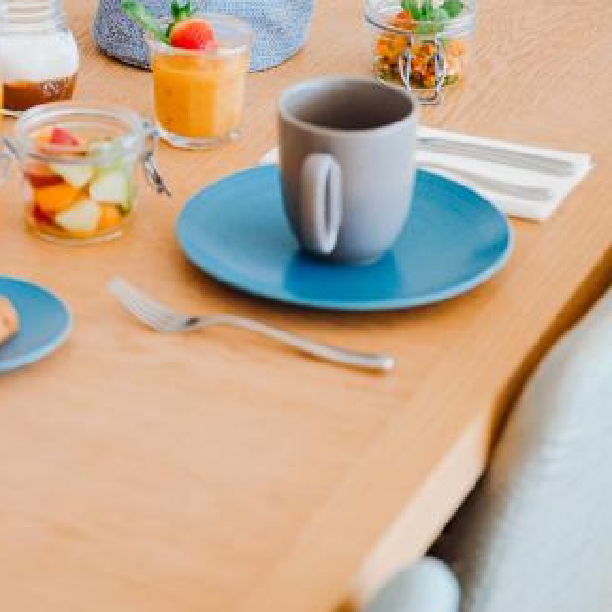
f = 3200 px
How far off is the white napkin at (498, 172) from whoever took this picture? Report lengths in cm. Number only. 212.7
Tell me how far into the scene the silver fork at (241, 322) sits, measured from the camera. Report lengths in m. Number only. 1.940
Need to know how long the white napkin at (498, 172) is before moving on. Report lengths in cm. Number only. 20.4
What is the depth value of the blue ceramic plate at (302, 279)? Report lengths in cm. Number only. 197.9
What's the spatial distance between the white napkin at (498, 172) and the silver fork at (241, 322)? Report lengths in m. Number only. 0.269
